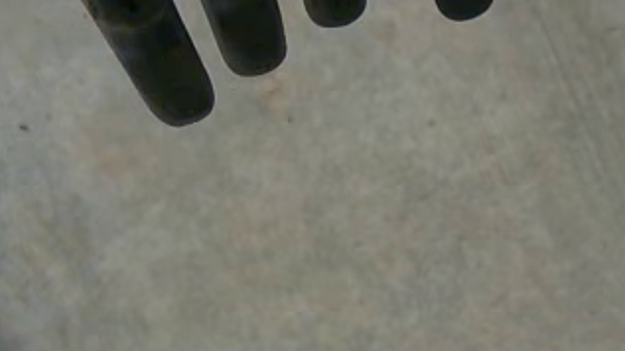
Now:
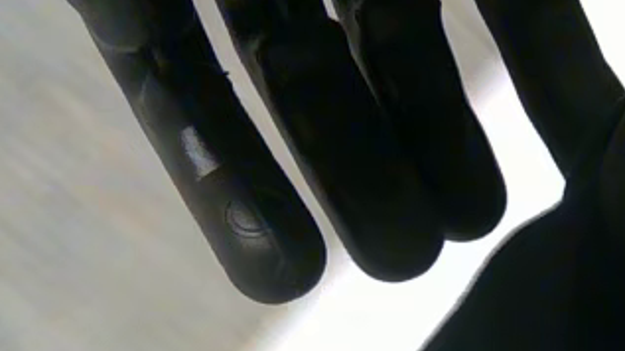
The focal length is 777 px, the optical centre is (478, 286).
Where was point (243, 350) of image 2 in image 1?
out of view
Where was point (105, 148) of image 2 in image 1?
[358, 317]
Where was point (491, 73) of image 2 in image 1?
out of view
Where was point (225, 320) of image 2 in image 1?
out of view
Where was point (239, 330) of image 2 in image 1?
out of view
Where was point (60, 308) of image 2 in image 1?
out of view
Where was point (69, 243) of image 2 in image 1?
out of view
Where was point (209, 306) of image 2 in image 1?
out of view
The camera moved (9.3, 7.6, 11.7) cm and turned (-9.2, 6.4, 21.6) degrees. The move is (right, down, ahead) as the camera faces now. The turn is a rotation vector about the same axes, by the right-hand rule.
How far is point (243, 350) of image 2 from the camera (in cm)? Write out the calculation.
In image 1: out of view, so can't triangulate
Depth: about 65.7 cm
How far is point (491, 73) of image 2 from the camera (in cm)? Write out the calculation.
In image 1: out of view, so can't triangulate
Depth: about 67.6 cm
